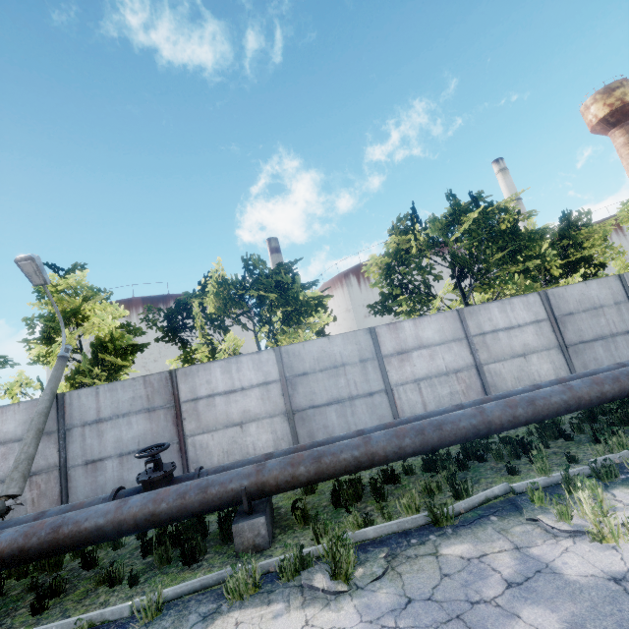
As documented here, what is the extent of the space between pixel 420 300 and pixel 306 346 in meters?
6.29

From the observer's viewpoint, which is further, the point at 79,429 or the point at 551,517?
the point at 79,429

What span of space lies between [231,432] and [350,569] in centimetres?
530

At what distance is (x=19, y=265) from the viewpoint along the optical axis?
27.1 feet

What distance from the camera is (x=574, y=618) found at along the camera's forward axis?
2732mm

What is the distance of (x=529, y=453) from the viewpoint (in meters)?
6.22

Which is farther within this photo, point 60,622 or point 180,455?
point 180,455

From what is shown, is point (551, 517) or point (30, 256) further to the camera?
point (30, 256)

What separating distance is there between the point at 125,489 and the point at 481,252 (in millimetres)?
13229

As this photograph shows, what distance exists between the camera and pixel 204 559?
5.43 metres

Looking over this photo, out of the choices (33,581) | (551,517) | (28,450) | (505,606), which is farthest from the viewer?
(28,450)

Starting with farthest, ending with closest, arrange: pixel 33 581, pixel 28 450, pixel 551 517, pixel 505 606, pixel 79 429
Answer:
pixel 79 429 → pixel 28 450 → pixel 33 581 → pixel 551 517 → pixel 505 606

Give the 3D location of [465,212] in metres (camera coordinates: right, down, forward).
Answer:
(6.04, -4.07, 12.59)

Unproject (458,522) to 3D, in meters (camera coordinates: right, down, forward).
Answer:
(2.16, 3.12, 4.73)

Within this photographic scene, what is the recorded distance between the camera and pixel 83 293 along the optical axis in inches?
595

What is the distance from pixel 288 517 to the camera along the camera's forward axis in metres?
6.42

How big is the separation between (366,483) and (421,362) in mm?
3779

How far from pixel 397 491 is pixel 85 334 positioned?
14.9m

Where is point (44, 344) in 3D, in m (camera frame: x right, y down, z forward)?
(-11.11, 1.23, 12.95)

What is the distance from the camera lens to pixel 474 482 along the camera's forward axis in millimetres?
6027

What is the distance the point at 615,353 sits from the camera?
9.92 metres

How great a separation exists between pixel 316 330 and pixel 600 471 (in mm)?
11671

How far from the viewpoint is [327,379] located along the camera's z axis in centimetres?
902
